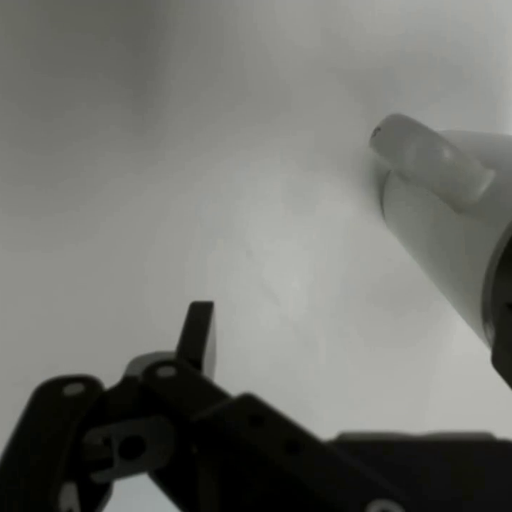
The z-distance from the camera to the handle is 7 inches.
